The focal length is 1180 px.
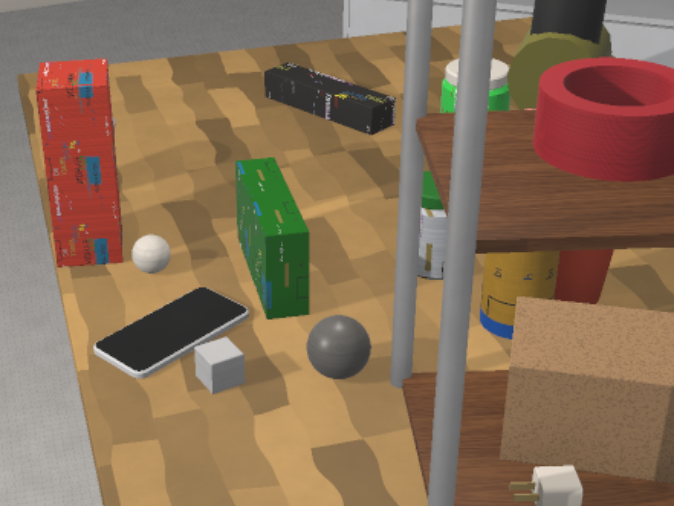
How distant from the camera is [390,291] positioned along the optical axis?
1.189 m

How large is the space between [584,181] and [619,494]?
25.3 cm

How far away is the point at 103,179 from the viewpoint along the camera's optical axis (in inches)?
46.37

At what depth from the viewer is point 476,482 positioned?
92.8 centimetres

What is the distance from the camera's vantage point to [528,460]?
0.948m

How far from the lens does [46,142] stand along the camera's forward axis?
114.8cm

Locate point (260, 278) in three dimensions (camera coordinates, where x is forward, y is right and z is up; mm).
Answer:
(1150, -74, -25)

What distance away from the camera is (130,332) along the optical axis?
1.101 m

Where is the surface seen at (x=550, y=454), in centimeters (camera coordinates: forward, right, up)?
(94.1, 16.5, -15.7)

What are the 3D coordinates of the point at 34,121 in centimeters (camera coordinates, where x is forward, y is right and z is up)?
(154.8, -40.2, 17.5)

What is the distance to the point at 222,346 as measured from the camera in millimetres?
1042

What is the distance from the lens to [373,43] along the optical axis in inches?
71.09

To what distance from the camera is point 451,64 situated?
4.635 feet
